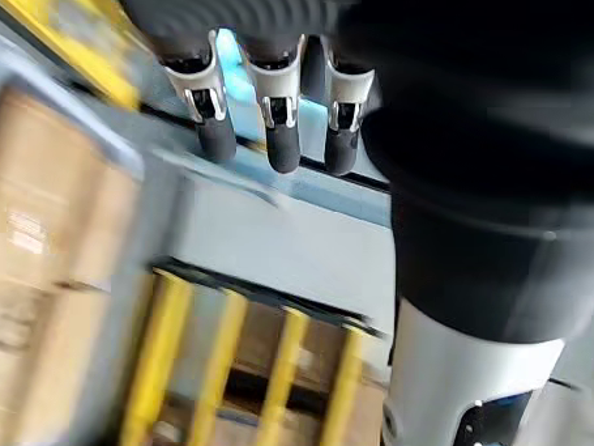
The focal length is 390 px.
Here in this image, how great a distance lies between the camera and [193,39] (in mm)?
106

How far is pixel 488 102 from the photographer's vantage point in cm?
6.1

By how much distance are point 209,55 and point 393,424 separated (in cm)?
14.2

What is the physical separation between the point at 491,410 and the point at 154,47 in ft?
0.45

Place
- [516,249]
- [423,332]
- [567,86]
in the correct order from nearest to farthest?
[567,86], [516,249], [423,332]

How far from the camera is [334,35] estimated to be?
6.9 cm

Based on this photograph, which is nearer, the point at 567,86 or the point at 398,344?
the point at 567,86

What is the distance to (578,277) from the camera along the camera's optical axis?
79mm

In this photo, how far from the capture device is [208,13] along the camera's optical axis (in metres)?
0.07

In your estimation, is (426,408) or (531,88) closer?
(531,88)

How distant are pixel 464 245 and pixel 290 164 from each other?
0.11m

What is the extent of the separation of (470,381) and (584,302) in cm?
3.6

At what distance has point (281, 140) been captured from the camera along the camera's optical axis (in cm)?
17.0

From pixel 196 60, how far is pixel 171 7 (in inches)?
1.98

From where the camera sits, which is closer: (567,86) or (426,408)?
(567,86)

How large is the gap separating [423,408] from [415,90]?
9.9 centimetres

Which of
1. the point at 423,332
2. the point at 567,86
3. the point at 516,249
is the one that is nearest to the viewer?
the point at 567,86

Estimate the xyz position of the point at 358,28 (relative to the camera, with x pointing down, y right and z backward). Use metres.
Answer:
(-0.030, 0.010, -0.065)

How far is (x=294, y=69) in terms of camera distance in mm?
134

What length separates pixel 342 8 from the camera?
64 mm

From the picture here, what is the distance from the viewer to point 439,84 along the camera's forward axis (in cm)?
6.4

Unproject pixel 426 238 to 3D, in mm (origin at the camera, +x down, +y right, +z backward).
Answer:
(4, 30, -91)

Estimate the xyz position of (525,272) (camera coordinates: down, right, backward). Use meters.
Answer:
(0.010, 0.049, -0.080)
